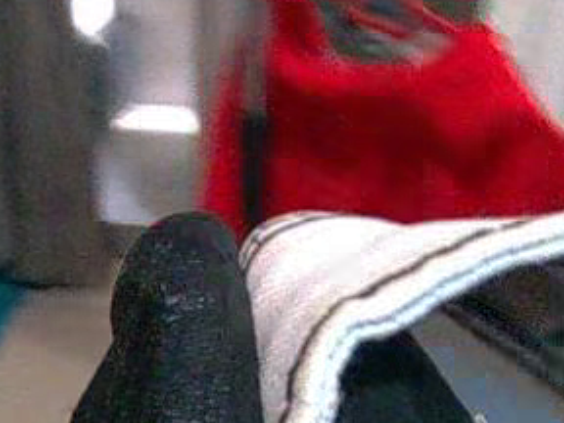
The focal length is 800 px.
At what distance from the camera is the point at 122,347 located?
69mm

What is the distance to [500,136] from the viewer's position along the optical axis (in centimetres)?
48.5

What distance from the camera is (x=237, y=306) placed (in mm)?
71

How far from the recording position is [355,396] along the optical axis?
0.213 ft

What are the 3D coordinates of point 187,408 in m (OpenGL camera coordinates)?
(-0.007, -0.015, -0.060)

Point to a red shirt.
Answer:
(388, 120)

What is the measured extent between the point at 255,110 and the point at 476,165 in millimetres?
176

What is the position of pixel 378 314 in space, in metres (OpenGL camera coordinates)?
(0.008, -0.008, -0.067)

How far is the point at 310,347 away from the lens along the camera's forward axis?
0.066 meters

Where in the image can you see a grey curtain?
[6,14]

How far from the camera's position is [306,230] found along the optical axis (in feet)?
0.305

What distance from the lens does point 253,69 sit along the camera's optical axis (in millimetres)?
594

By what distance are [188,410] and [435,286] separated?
0.023 meters

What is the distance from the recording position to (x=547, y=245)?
6.9 cm

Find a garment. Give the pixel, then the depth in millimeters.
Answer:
(467, 259), 69 millimeters
